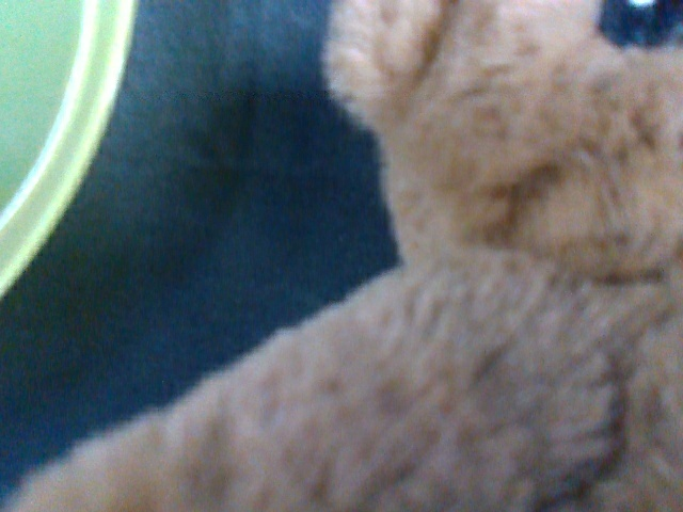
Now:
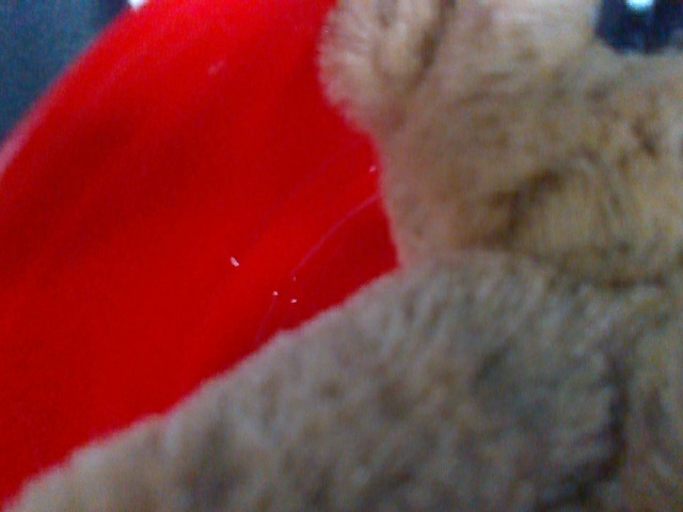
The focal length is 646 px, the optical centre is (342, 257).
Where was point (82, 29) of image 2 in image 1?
out of view
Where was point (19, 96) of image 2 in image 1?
out of view
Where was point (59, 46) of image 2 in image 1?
out of view
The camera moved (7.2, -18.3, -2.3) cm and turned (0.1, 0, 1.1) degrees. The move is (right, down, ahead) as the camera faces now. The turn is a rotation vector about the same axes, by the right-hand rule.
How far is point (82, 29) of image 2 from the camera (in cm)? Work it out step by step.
Same point in image 1: out of view, so can't triangulate
Depth ≈ 15.4 cm
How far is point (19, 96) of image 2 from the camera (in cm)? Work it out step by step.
Same point in image 1: out of view, so can't triangulate
Depth ≈ 15.4 cm
